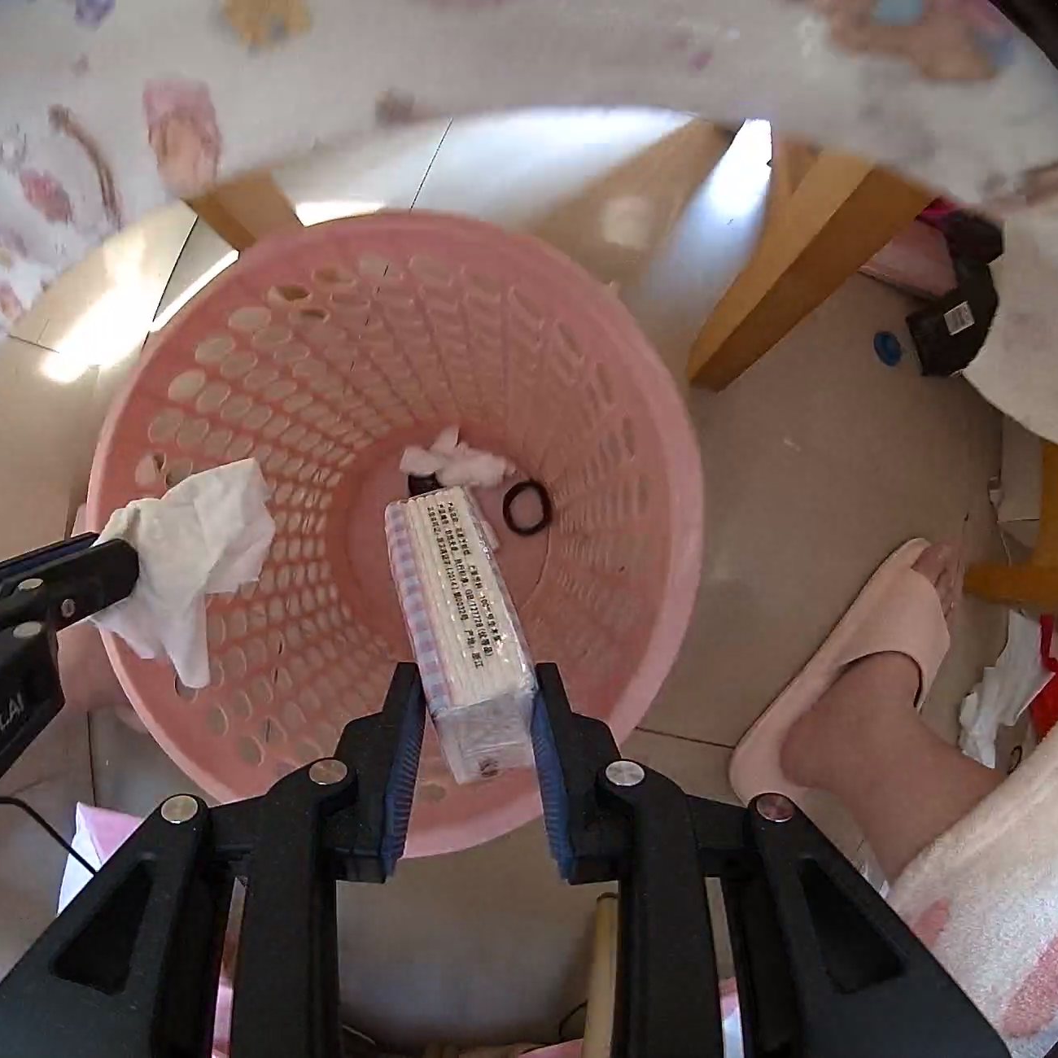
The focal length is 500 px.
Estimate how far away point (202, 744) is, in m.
0.176
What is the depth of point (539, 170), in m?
0.354
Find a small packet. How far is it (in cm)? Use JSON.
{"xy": [468, 640], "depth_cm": 11.4}
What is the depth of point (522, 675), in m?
0.107
